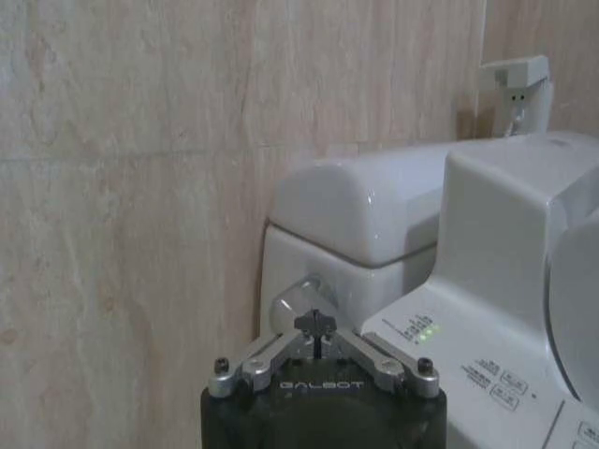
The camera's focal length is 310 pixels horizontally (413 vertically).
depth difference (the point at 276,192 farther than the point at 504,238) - 14.9 cm
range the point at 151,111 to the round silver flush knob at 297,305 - 19.2 cm
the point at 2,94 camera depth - 21.9 cm
